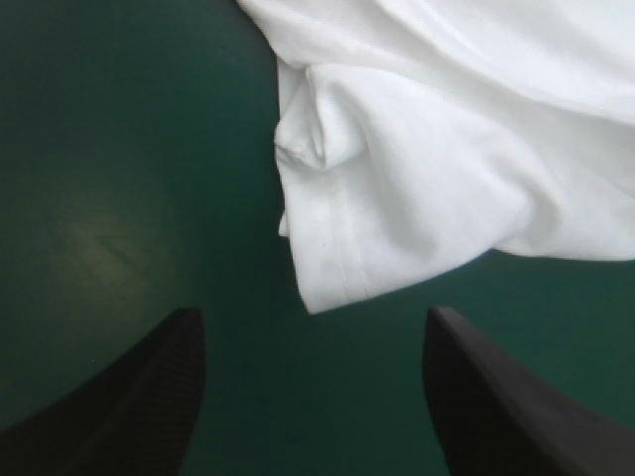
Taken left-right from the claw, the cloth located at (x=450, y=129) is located 2.0 inches to the right.
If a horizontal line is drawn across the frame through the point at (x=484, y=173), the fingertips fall below it.
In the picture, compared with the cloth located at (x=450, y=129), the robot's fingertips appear lower.
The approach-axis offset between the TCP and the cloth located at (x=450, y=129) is 3.2 inches.
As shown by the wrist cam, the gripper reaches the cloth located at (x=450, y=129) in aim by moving up.
